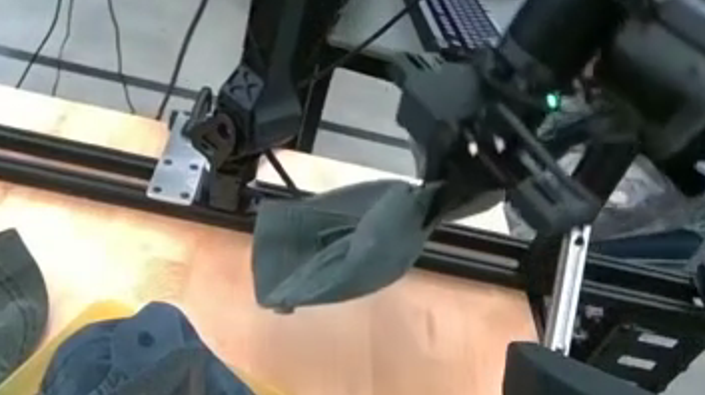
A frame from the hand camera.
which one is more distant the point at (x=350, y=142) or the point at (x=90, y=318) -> Between the point at (x=350, y=142) and the point at (x=90, y=318), the greater distance from the camera belongs to the point at (x=350, y=142).
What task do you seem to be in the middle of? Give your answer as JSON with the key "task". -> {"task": "picking up and moving caps"}
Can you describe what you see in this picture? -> A black robot arm holds a grey-green cap above a light wooden table, with more caps lying at the lower left and black metal rails running along the table's edge.
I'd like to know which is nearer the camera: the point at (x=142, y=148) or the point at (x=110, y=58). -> From the camera's viewpoint, the closer of the point at (x=142, y=148) and the point at (x=110, y=58) is the point at (x=142, y=148).
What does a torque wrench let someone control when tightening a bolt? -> How tightly the bolt is turned
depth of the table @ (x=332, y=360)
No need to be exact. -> In this image, the depth of the table @ (x=332, y=360) is roughly 61 centimeters.
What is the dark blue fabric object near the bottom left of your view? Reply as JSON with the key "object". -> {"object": "baseball cap"}
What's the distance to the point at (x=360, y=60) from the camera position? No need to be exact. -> Judging by eye, the point at (x=360, y=60) is 106 centimeters from the camera.
